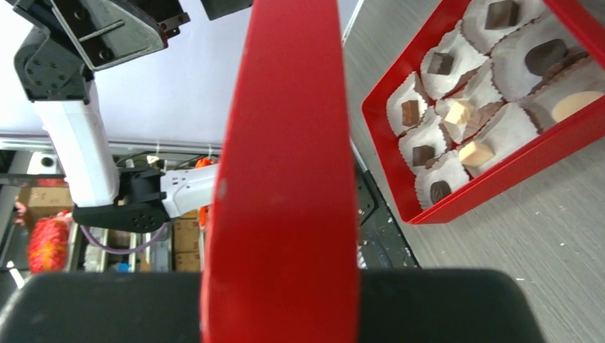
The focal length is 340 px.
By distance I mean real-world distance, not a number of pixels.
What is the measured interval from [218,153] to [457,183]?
2.144 feet

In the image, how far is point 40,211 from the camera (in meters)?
3.824

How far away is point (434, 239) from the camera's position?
0.457 meters

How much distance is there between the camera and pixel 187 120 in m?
0.826

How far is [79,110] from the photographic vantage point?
14.69 inches

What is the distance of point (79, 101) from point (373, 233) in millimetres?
463

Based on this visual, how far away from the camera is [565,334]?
0.316 m

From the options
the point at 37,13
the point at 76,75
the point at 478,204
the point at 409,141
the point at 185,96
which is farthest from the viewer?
the point at 185,96

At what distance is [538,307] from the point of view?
1.104ft

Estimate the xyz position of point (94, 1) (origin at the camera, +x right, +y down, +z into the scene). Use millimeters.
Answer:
(-144, -117, 224)

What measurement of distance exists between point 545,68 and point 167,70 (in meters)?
0.662

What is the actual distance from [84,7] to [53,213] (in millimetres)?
4656

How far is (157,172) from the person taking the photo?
1.758 feet

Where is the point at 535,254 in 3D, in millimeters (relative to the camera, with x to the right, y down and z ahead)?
(232, 83, 341)

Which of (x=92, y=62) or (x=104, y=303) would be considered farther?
(x=92, y=62)

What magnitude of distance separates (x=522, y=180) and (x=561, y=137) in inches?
3.22

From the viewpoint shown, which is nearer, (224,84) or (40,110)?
(40,110)

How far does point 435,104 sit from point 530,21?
0.439 ft

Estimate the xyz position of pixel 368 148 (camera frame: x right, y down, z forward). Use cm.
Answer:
(11.5, -4.0, 59.6)

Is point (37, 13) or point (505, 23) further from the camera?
point (505, 23)

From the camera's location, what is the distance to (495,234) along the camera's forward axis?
1.249ft

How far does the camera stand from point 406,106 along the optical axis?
1.602 feet

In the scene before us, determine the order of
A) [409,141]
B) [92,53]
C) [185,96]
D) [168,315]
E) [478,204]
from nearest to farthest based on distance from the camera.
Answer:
[168,315]
[92,53]
[478,204]
[409,141]
[185,96]
